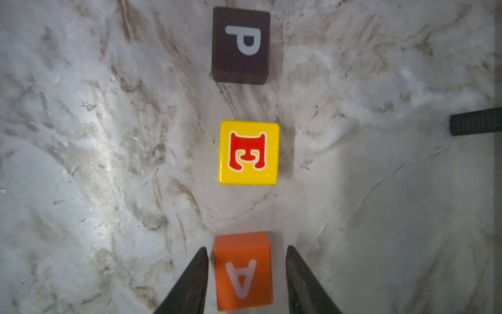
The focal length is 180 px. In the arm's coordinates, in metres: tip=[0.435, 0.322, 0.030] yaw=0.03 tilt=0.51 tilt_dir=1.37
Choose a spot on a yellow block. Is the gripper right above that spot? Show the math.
Yellow block: at (248, 140)
Going straight down, the gripper lands at: (248, 256)
Offset right in the image ≈ -0.002 m
Offset up in the image ≈ 0.057 m
Image right, in the arm's axes = (cos(yaw), sin(yaw)) = (cos(0.03), sin(0.03)) = (1.000, 0.030)
Image up, in the arm's axes = (-sin(yaw), cos(yaw)) = (-0.030, 1.000)
Move = offset right · image right + offset up · image up = -0.002 · (1.000, 0.030) + 0.057 · (-0.030, 1.000) = (-0.004, 0.057) m
Goal = tip + move = (0.435, 0.322) + (-0.004, 0.057) = (0.431, 0.379) m
Length of the move = √((-0.004)² + 0.057²) = 0.057 m
Lined up (within 0.02 m)? 0.057 ≥ 0.02, so no
